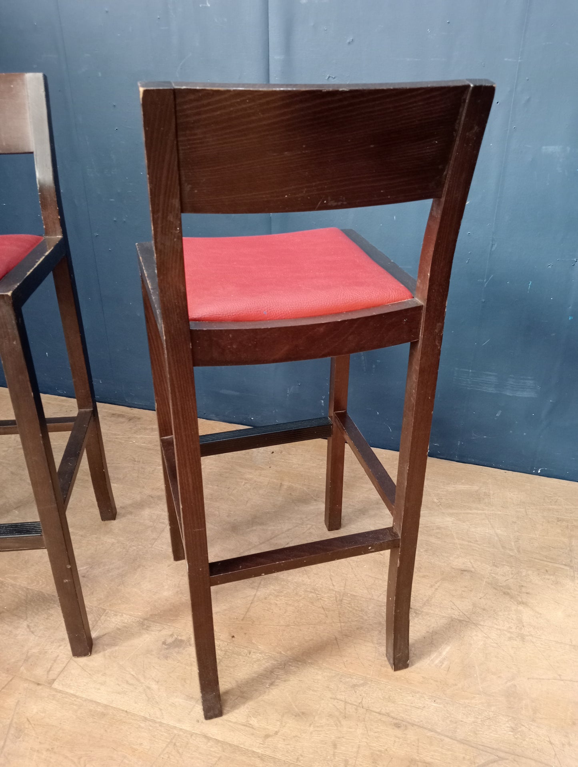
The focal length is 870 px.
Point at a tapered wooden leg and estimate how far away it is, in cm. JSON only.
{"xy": [198, 559], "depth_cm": 143.3}
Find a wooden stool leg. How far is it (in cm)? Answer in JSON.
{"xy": [411, 496], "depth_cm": 150.3}
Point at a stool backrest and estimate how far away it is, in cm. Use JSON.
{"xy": [309, 160], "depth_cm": 115.3}
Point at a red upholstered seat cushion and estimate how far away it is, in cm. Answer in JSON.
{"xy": [283, 276], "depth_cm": 142.0}
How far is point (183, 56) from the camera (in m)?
1.988
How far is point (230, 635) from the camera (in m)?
1.737
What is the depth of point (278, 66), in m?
1.937
